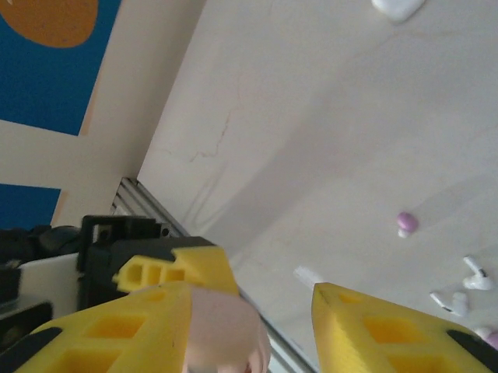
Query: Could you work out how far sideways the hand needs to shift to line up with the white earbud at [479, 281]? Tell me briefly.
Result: Close to 21.4 cm right.
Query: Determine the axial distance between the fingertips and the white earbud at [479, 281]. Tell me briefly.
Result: Estimated 14.6 cm.
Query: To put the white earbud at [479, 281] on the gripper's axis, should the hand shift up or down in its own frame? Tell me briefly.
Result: It's down.
